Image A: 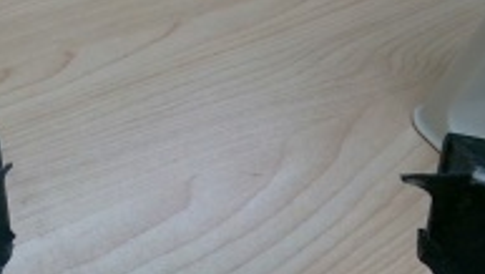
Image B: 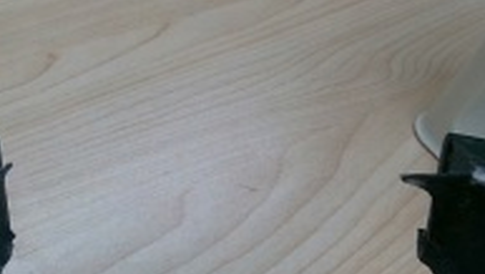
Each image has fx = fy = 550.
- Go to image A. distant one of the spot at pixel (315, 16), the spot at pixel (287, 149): The spot at pixel (315, 16)
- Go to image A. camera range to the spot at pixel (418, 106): 30.1 cm
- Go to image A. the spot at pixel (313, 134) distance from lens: 27.8 cm
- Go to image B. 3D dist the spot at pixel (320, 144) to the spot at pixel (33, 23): 15.4 cm
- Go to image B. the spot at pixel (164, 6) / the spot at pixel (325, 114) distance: 10.6 cm
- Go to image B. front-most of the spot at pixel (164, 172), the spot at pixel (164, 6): The spot at pixel (164, 172)
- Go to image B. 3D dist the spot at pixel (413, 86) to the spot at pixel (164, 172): 15.3 cm
